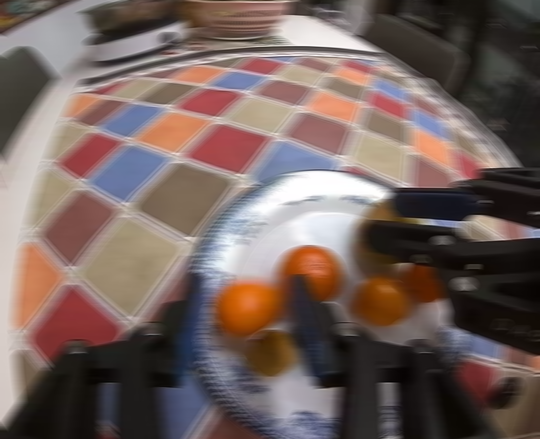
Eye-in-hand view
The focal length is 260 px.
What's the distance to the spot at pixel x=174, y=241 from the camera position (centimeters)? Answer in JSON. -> {"estimate_cm": 19.0}
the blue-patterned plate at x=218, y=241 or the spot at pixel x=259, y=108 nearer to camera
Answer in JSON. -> {"estimate": "blue-patterned plate at x=218, y=241"}
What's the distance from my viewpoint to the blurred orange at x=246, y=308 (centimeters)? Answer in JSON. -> {"estimate_cm": 10.4}
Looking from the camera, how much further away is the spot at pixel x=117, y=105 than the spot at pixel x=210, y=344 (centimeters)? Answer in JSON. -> {"estimate_cm": 16.9}
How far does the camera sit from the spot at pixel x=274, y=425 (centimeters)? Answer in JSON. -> {"estimate_cm": 11.2}
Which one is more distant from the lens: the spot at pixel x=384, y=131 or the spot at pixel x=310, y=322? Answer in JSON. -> {"estimate": "spot at pixel x=384, y=131"}
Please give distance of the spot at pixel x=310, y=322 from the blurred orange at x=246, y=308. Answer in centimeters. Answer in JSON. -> {"estimate_cm": 3.0}
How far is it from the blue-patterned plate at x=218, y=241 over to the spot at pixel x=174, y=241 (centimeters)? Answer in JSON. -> {"estimate_cm": 3.8}
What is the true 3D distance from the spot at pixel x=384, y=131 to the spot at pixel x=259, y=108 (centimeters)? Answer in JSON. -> {"estimate_cm": 16.7}
